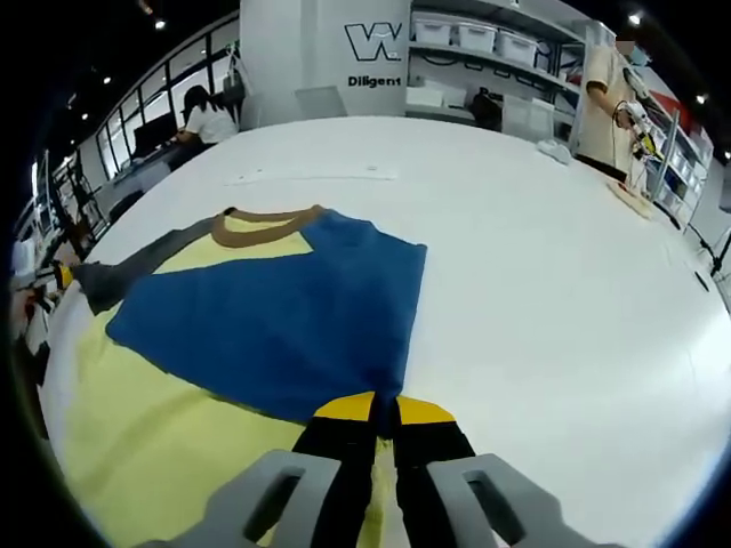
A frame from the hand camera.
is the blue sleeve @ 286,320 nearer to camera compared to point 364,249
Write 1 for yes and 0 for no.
1
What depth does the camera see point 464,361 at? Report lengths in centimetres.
It's roughly 13.4 centimetres from the lens.
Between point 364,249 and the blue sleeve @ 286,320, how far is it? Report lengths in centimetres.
roughly 8.6 centimetres
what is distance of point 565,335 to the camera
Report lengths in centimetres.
Approximately 14.1 centimetres.
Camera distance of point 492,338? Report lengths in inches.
5.7 inches, roughly.
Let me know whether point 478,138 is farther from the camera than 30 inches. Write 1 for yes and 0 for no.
0
